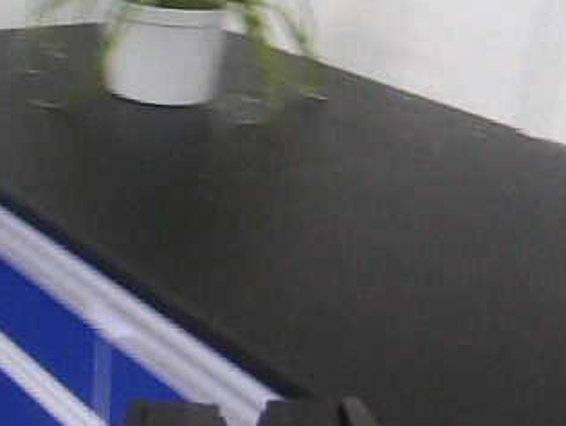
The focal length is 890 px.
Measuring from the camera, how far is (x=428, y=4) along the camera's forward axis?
49.97 inches

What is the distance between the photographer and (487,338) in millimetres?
685

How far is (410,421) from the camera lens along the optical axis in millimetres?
581

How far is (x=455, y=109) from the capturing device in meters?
1.25

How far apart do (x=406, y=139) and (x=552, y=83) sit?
223mm

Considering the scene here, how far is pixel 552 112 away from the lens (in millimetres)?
1186

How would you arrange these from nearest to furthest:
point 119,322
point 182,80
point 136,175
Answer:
point 119,322, point 136,175, point 182,80

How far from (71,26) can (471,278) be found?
940 millimetres

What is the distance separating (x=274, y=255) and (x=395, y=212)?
167 millimetres

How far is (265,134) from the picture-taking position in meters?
1.07

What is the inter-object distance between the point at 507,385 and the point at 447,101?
2.364 ft

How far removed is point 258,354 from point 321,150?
43.8 centimetres

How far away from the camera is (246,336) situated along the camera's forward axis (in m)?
0.66

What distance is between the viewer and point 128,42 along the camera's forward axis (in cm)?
110.9

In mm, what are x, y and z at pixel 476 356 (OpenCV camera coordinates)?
(142, 106, 660)

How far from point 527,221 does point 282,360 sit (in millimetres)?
371

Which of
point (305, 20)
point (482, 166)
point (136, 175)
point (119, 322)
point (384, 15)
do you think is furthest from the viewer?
point (305, 20)

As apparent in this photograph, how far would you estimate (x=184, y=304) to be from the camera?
0.70 meters

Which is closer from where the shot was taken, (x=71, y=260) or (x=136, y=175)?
(x=71, y=260)

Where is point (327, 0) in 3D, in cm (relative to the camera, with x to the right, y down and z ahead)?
(6.8, -32.7, 138.5)

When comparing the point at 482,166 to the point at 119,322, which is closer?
the point at 119,322

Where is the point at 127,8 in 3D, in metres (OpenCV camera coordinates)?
(-0.189, -0.248, 1.078)

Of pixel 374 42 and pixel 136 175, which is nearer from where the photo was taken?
pixel 136 175
